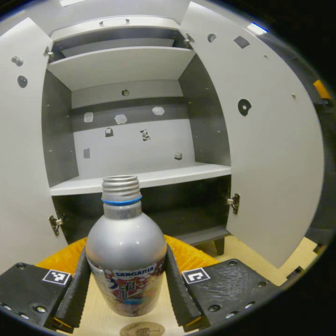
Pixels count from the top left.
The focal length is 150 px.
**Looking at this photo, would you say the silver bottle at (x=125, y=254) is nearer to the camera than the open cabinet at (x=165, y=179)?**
Yes.

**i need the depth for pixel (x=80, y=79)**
About 0.40 metres from the camera.

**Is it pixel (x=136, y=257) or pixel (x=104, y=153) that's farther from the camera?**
Pixel (x=104, y=153) is the farther one.

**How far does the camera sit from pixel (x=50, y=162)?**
Looks like 0.29 metres.

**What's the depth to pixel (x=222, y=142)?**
Roughly 0.40 metres.

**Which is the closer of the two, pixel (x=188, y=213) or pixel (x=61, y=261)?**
Pixel (x=61, y=261), I think.

